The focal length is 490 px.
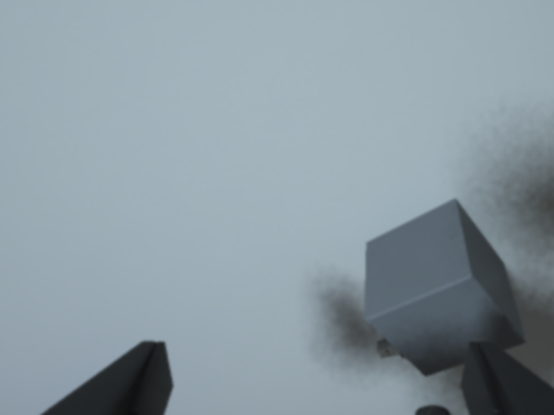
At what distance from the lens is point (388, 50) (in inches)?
7.13

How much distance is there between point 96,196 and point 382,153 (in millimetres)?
139

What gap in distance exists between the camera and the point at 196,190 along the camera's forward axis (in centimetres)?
23.8

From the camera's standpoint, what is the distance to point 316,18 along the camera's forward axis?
0.586 feet

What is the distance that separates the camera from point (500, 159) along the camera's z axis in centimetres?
20.1

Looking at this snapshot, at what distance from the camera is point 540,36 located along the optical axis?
168mm

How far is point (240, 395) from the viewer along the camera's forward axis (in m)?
0.347

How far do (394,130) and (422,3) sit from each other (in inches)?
2.01

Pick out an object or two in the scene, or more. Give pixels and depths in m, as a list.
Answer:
- cube [439,290]: 0.186 m

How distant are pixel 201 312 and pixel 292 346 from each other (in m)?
0.059

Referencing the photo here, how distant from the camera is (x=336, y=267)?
256 millimetres

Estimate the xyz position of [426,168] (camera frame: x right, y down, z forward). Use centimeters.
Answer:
(6.5, -1.7, 21.0)

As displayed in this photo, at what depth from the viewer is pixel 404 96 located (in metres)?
0.191

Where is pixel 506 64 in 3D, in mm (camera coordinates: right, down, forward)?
(85, -54, 176)
